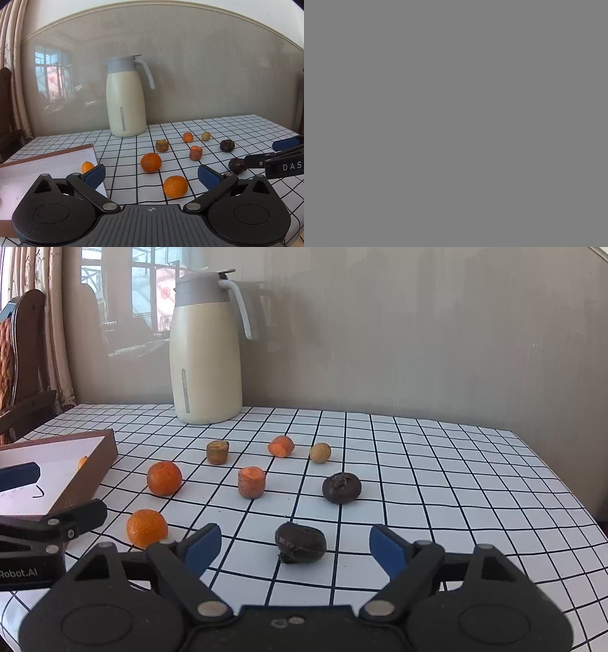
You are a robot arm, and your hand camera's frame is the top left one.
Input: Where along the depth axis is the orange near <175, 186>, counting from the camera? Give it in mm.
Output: 203 millimetres
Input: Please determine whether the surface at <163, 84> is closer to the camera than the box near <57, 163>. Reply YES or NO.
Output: NO
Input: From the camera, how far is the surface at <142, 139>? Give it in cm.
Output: 44.8 centimetres
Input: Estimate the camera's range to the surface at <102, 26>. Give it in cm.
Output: 45.8 centimetres
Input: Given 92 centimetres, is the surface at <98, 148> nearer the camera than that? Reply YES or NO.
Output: YES
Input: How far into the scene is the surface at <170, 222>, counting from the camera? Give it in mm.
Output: 51 millimetres
